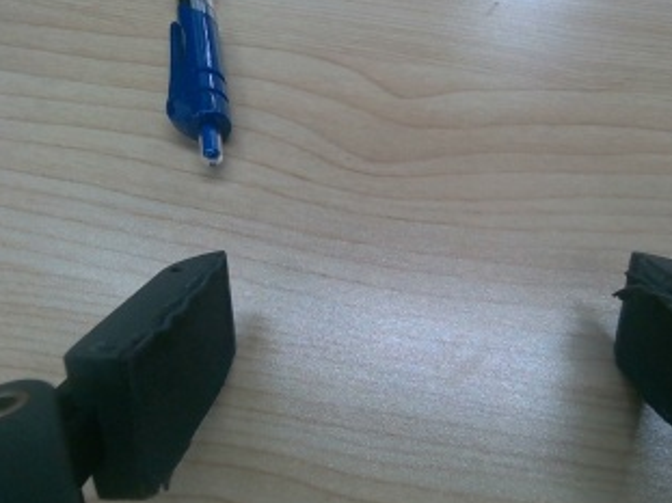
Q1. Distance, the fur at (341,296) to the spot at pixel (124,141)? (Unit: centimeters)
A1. I can't tell, because I don't see any fur.

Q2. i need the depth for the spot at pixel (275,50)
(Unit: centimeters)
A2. approximately 14.9 cm

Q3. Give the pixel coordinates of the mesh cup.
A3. I'd need a view that shows the mesh cup, and this one doesn't.

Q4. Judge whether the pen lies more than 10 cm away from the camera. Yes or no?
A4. yes

